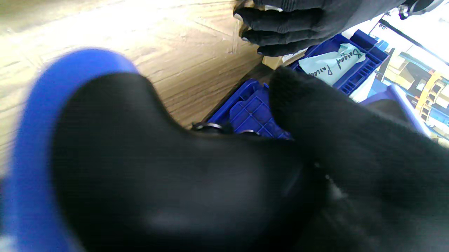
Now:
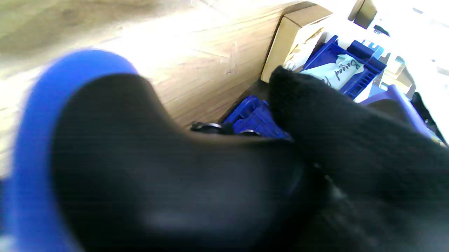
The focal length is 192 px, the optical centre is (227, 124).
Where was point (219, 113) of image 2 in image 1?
[220, 95]
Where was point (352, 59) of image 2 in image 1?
[354, 48]
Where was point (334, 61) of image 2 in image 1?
[337, 50]
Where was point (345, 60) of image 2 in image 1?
[348, 49]
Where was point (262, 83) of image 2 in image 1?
[264, 67]
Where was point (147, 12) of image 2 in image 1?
out of view
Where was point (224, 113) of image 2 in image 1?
[225, 95]
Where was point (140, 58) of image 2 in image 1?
[145, 25]
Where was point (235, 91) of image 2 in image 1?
[236, 72]
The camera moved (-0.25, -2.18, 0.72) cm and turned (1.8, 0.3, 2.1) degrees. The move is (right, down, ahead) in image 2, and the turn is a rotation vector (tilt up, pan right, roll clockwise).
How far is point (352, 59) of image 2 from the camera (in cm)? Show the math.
Same point in image 1: (354, 48)
Lens distortion: small
With the camera's turn undone = (354, 48) rotated by (-1.8, -0.3, -2.1) degrees = (348, 51)
Disparity in y = 51 - 59 = -8 px, too small to triangulate
Estimated depth ≈ 42.7 cm
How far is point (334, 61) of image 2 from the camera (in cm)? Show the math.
Same point in image 1: (337, 50)
Lens distortion: small
With the camera's turn undone = (337, 50) rotated by (-1.8, -0.3, -2.1) degrees = (332, 53)
Disparity in y = 53 - 61 = -8 px, too small to triangulate
Estimated depth ≈ 44.1 cm
